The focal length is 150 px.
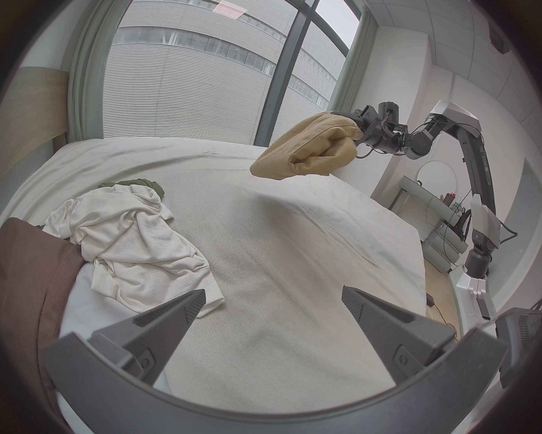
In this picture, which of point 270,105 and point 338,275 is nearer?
point 338,275

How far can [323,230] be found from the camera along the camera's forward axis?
14.89 inches

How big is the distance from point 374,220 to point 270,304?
615 millimetres

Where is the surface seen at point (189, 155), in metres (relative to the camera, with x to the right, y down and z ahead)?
(-0.329, -0.252, 0.520)

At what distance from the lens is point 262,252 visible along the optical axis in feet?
0.850

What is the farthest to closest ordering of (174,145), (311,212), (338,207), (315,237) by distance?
1. (174,145)
2. (338,207)
3. (311,212)
4. (315,237)

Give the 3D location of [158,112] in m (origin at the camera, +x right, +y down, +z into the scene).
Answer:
(-0.790, -0.743, 0.732)

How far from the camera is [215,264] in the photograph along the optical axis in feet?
0.687

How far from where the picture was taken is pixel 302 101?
1.271 meters

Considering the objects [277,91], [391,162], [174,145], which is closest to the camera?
[174,145]

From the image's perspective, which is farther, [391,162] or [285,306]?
[391,162]

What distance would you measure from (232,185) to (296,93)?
4.662ft

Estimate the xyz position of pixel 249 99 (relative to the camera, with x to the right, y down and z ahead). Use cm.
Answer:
(-18.9, -106.4, 108.8)

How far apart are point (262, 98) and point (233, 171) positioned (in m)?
1.133

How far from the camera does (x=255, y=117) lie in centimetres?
123.7

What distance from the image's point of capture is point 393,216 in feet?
2.522

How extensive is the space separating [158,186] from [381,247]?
2.135 ft

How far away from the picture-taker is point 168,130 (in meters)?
0.849

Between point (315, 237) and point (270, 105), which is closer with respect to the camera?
point (315, 237)

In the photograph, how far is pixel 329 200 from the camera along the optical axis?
57.6 centimetres

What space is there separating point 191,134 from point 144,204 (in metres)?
1.099

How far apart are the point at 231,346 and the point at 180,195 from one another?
1.049 ft

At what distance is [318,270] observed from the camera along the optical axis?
0.261 m
